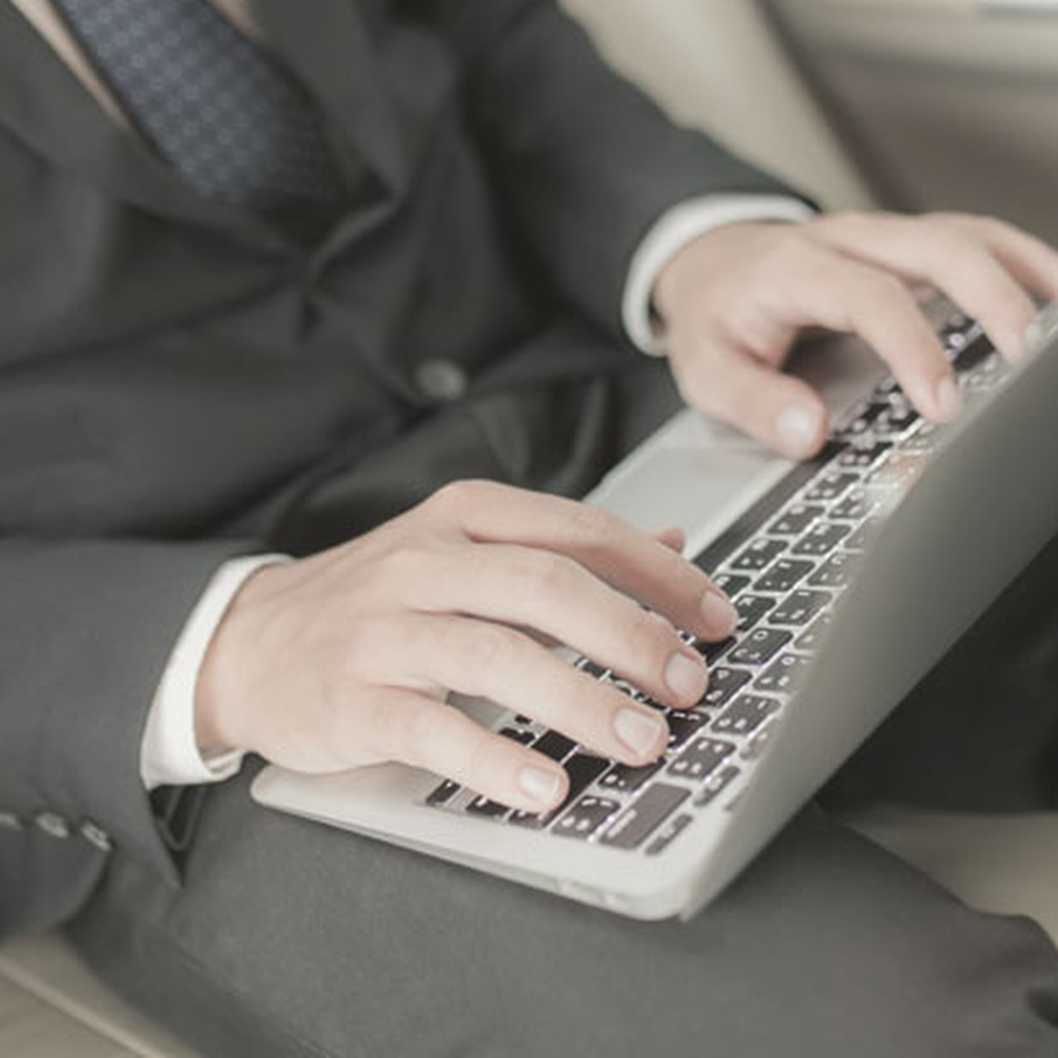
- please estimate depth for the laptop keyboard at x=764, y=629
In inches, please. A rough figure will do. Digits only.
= 33
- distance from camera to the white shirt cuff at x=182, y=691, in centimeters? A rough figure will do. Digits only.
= 88
